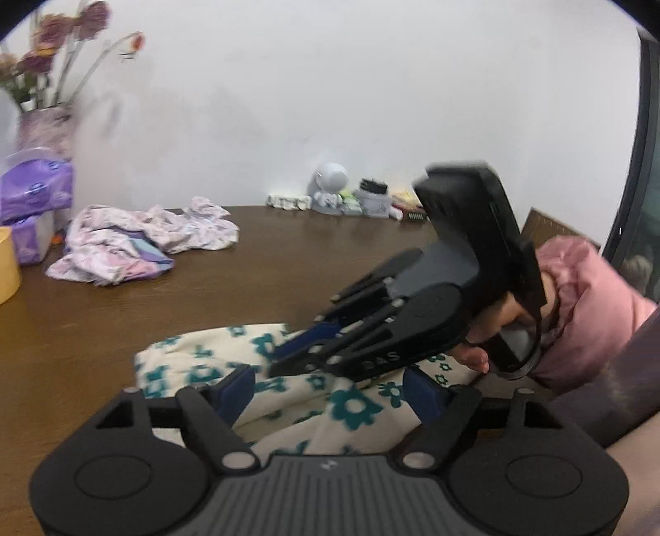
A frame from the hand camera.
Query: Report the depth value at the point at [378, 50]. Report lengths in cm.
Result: It's about 64.2 cm away.
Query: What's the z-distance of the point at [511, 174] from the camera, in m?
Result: 1.267 m from the camera.
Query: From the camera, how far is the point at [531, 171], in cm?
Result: I'd estimate 118.0 cm.
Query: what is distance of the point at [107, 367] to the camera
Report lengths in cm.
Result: I'd estimate 21.0 cm.
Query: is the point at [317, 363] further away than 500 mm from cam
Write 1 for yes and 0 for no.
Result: 0
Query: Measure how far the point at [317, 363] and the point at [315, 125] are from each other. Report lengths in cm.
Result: About 70.4 cm, straight-line.
